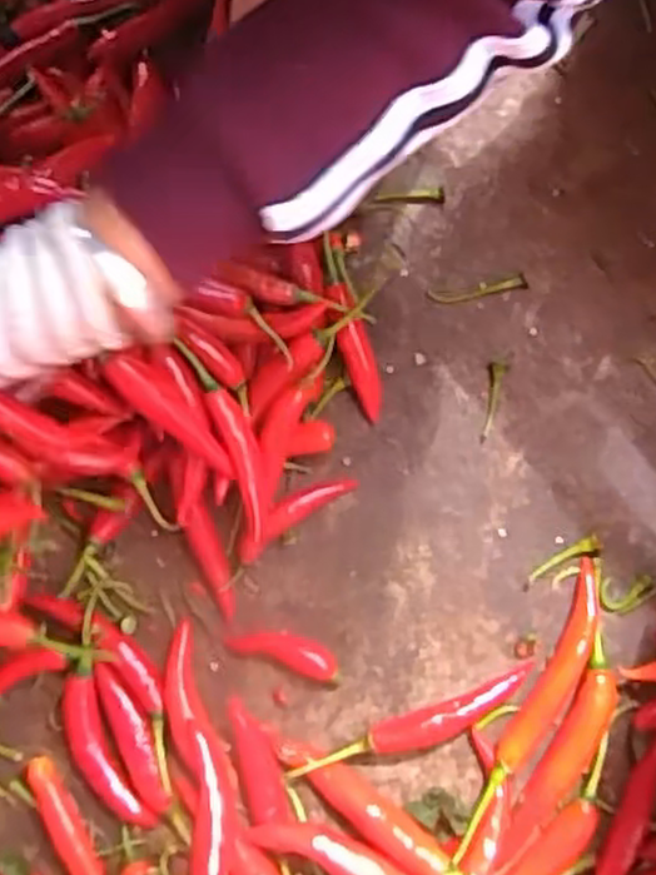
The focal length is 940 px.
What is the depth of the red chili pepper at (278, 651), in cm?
52.6
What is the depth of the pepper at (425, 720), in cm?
51.4
